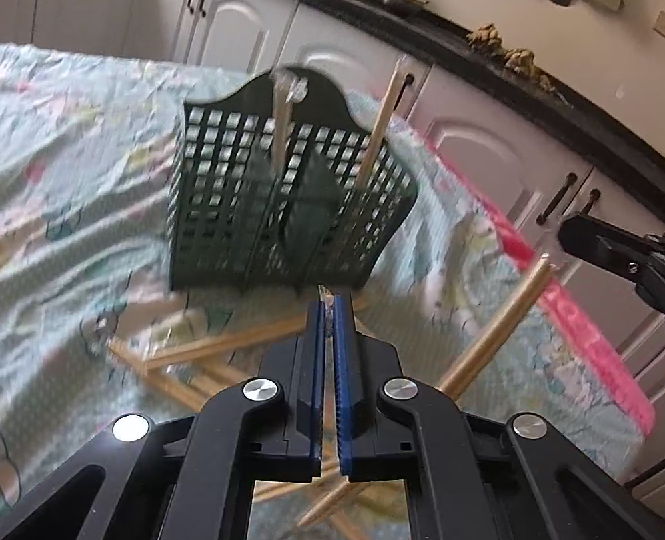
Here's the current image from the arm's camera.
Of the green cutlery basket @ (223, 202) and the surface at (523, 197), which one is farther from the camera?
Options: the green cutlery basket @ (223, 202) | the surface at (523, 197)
the surface at (523, 197)

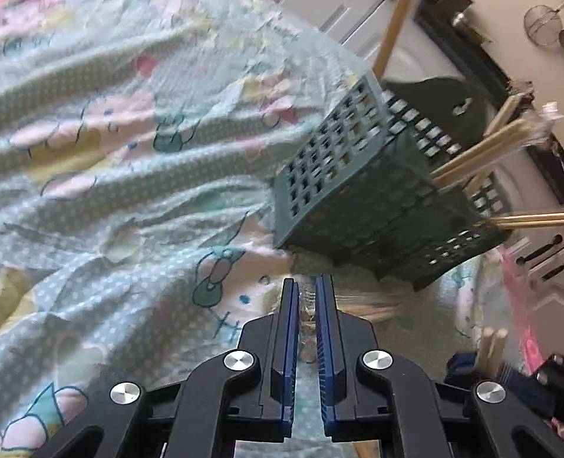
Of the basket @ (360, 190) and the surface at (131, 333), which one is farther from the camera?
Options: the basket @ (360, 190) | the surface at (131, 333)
the basket @ (360, 190)

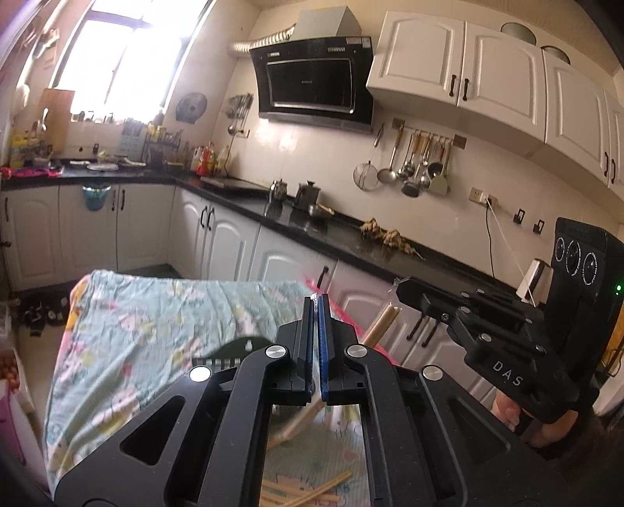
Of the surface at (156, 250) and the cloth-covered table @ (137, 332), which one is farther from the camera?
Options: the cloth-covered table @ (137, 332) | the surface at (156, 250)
the surface at (156, 250)

